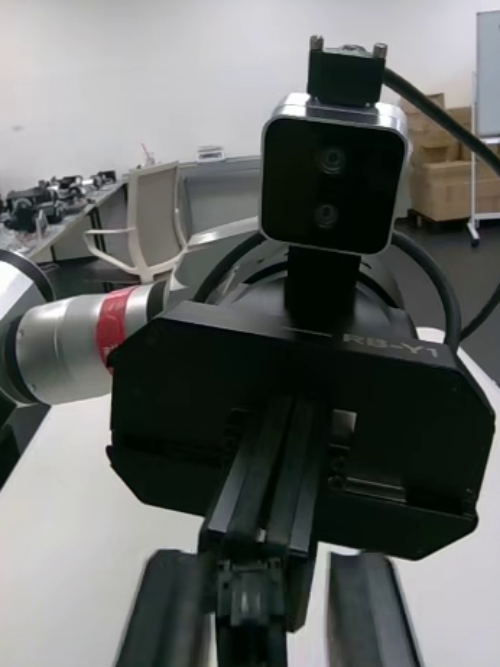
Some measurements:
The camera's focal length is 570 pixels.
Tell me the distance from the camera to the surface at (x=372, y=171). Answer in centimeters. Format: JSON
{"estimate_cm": 16.2}

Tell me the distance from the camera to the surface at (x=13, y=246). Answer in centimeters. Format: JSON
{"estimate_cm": 249.4}

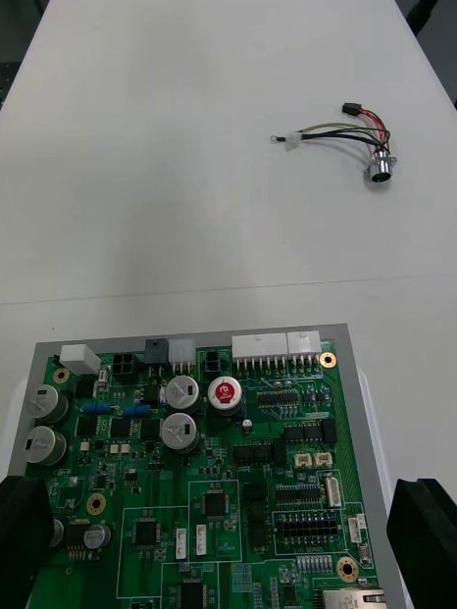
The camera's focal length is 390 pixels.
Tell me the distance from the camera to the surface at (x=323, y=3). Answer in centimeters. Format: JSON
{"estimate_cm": 74.6}

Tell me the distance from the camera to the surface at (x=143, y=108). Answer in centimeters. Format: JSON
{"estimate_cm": 60.7}

